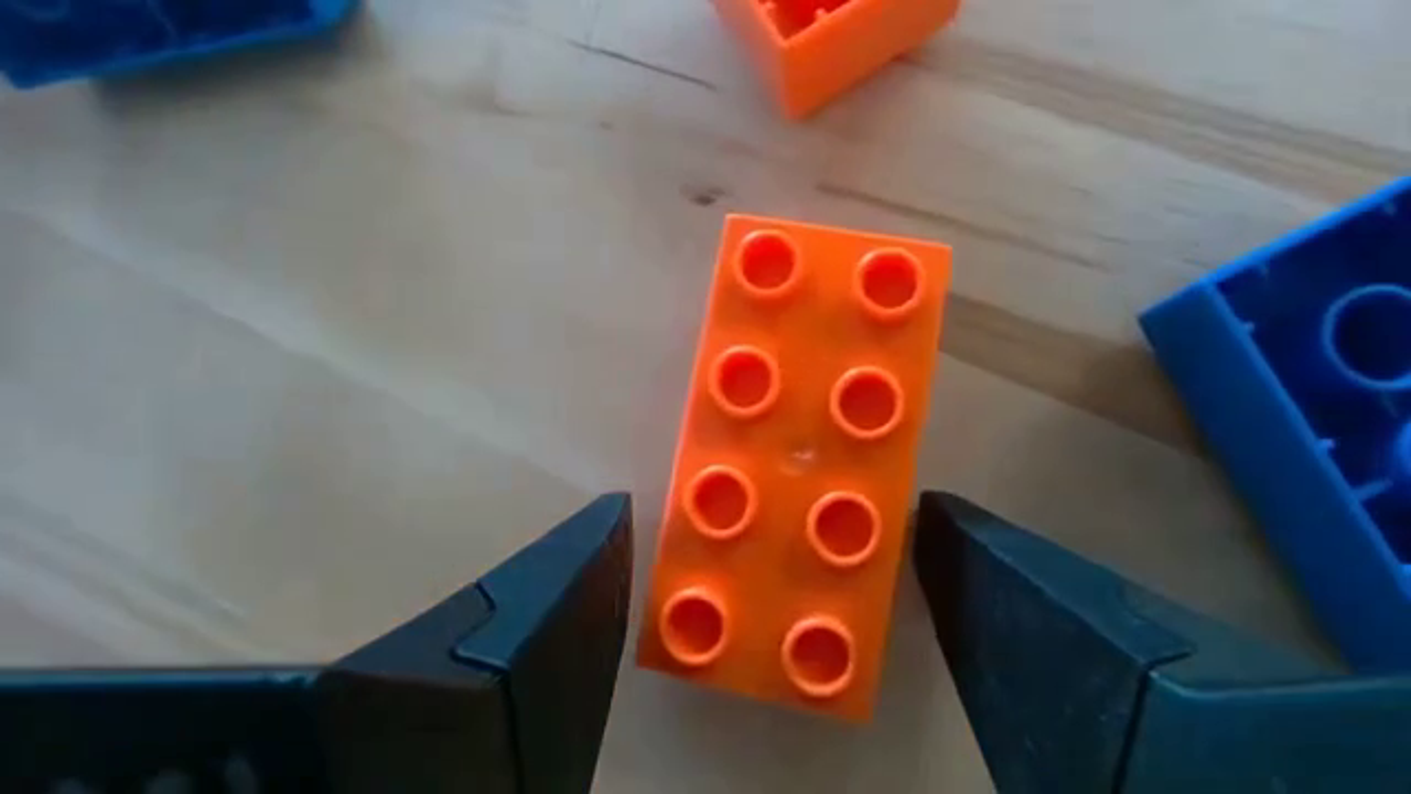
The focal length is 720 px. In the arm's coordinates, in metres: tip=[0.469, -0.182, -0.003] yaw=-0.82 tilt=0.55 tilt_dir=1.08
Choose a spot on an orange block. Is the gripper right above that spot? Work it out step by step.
Orange block: at (799, 466)
Where the gripper would land: (788, 520)
Gap right in the image ≈ 0.003 m
Gap up in the image ≈ 0.006 m
Image right, in the arm's axes = (cos(yaw), sin(yaw)) = (cos(-0.82), sin(-0.82)) = (0.682, -0.731)
Image up, in the arm's axes = (-sin(yaw), cos(yaw)) = (0.731, 0.682)
Move = gap right × image right + gap up × image up = 0.003 × (0.682, -0.731) + 0.006 × (0.731, 0.682) = (0.006, 0.002) m
New position = tip + move = (0.469, -0.182) + (0.006, 0.002) = (0.475, -0.180) m
Distance to move = √(0.006² + 0.002²) = 0.006 m
Lined up (within 0.02 m)? 0.006 < 0.02, so yes
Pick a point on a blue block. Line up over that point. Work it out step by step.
Blue block: at (1301, 444)
Where the gripper would land: (788, 520)
Gap right in the image ≈ 0.061 m
Gap up in the image ≈ 0.008 m
Image right, in the arm's axes = (cos(yaw), sin(yaw)) = (cos(-0.82), sin(-0.82)) = (0.682, -0.731)
Image up, in the arm's axes = (-sin(yaw), cos(yaw)) = (0.731, 0.682)
Move = gap right × image right + gap up × image up = 0.061 × (0.682, -0.731) + 0.008 × (0.731, 0.682) = (0.047, -0.039) m
New position = tip + move = (0.469, -0.182) + (0.047, -0.039) = (0.516, -0.221) m
Distance to move = √(0.047² + (-0.039)²) = 0.061 m
Already lined up (within 0.02 m)? 0.061 ≥ 0.02, so no
